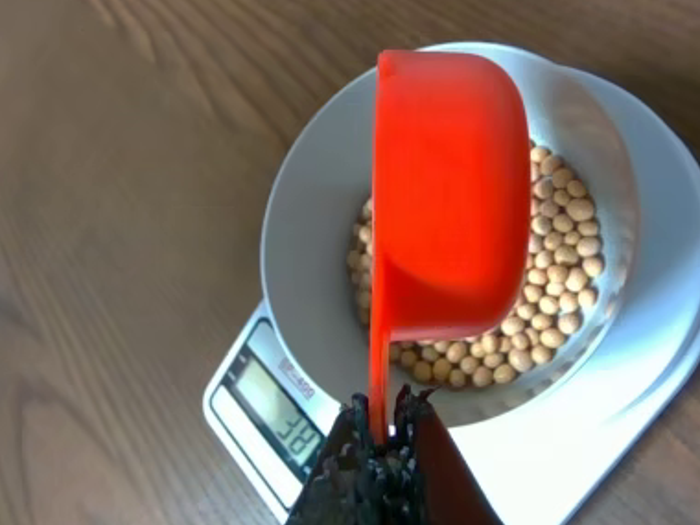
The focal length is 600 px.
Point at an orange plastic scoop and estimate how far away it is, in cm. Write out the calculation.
Pixel: (452, 172)
Endpoints: (375, 245), (526, 248)
Apparent size = sqrt((526 - 375)^2 + (248 - 245)^2) = 151 px
Real size: about 2.7 cm
Depth = focal length * real size / apparent size = 600 * 2.7 / 151 = 10.7 cm
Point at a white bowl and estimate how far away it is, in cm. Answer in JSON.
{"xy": [321, 192], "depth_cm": 22.0}
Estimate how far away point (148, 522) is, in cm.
30.6
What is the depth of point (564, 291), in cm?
19.4
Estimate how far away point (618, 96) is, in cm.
20.6
